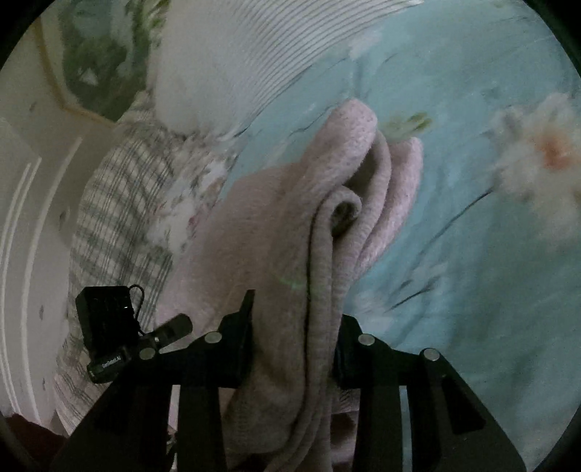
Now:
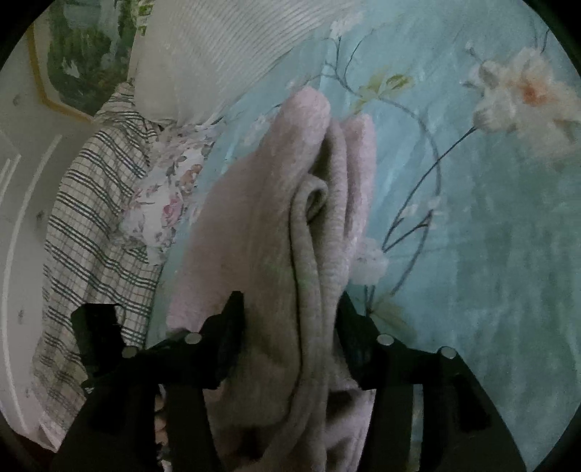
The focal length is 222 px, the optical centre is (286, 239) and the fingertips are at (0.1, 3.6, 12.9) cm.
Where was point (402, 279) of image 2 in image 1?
[401, 337]
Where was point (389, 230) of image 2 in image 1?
[397, 290]
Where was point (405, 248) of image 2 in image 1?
[408, 310]
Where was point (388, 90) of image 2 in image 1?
[409, 131]
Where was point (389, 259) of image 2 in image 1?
[393, 317]
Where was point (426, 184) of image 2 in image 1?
[437, 247]
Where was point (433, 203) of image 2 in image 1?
[440, 269]
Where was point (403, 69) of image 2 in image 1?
[425, 107]
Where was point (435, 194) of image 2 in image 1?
[444, 259]
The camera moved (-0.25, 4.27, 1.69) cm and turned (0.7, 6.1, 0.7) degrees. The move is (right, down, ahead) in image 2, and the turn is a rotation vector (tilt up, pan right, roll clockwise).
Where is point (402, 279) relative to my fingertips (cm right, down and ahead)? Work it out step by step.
Same point in image 1: (401, 337)
Lens distortion: too large to triangulate
Depth by eye: about 11.4 cm
Right of the camera: about 6.7 cm
Down from the camera: about 2.3 cm
From the fingertips = (right, down, depth) - fingertips = (6.7, 2.3, 11.4) - (0.1, 3.6, 12.9) = (6.6, -1.3, -1.5) cm
Between the fingers? no
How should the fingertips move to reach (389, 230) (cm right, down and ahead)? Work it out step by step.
Same point in image 1: (397, 290)
Lens distortion: too large to triangulate
Depth by eye: about 13.0 cm
Right of the camera: about 6.5 cm
Down from the camera: about -0.6 cm
From the fingertips = (right, down, depth) - fingertips = (6.5, -0.6, 13.0) - (0.1, 3.6, 12.9) = (6.4, -4.2, 0.1) cm
Between the fingers? no
